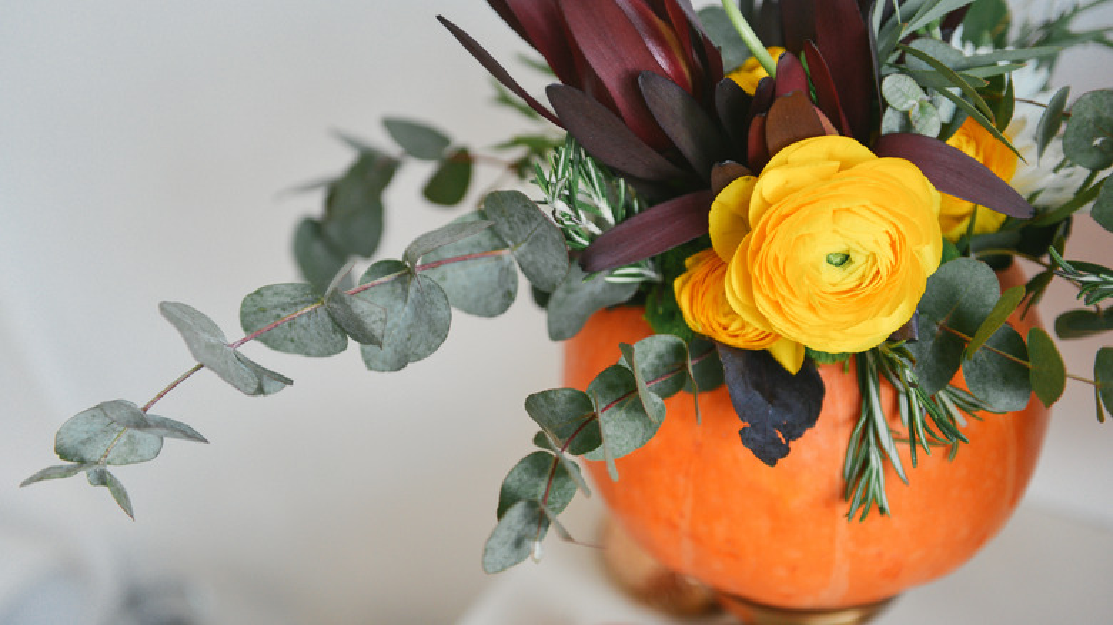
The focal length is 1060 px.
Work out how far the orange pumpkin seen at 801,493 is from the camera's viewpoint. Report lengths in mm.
Roughly 406 millimetres from the viewpoint.
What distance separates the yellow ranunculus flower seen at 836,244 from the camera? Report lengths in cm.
Roughly 32.6 centimetres.
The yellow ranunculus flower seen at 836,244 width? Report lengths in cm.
That'd be about 6.8 centimetres.
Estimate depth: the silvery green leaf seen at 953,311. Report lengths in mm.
Depth: 367 millimetres.
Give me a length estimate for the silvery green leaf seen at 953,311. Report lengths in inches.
Approximately 1.9 inches.
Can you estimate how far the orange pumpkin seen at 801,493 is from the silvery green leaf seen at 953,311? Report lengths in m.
Roughly 0.091 metres in a straight line.
